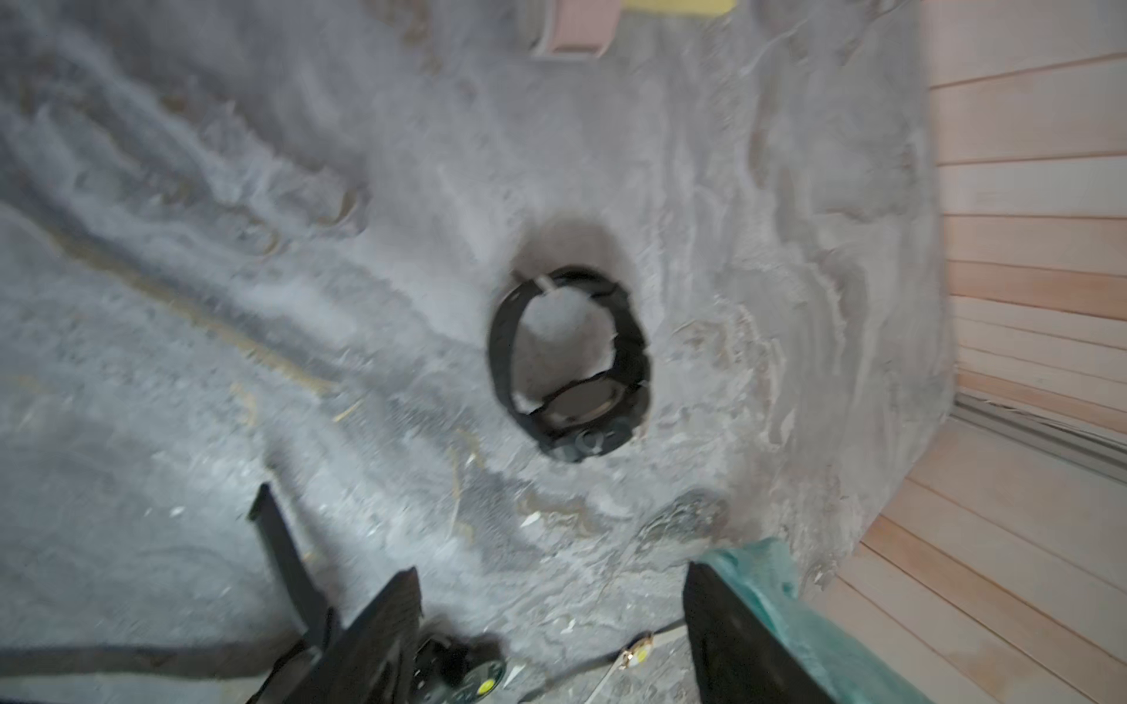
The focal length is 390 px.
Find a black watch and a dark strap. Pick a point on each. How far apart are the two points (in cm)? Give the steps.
Black watch: at (596, 433), depth: about 16.1 cm
Dark strap: at (608, 294), depth: about 17.1 cm
Offset across the image: about 5.5 cm
Depth offset = 17.1 - 16.1 = 1.0 cm
Distance = sqrt(offset across the image^2 + depth offset^2) = sqrt(5.5^2 + 1.0^2) = 5.6 cm
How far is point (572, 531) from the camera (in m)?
0.25
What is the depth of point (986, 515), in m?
0.56
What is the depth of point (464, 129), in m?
0.14
